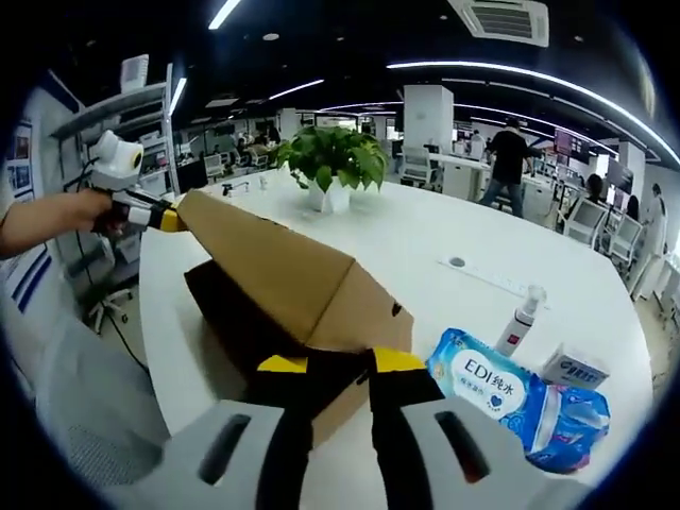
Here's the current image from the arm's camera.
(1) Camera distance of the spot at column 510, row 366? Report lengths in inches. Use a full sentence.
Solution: From the lens, the spot at column 510, row 366 is about 7.4 inches away.
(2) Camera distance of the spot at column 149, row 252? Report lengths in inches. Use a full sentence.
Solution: From the lens, the spot at column 149, row 252 is about 21.0 inches away.
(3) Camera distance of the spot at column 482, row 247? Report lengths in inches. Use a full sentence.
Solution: From the lens, the spot at column 482, row 247 is about 20.3 inches away.
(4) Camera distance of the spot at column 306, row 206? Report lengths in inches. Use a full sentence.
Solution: From the lens, the spot at column 306, row 206 is about 31.8 inches away.
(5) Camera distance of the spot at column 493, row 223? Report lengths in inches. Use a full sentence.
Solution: From the lens, the spot at column 493, row 223 is about 26.1 inches away.
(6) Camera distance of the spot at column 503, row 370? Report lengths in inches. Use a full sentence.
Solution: From the lens, the spot at column 503, row 370 is about 7.3 inches away.
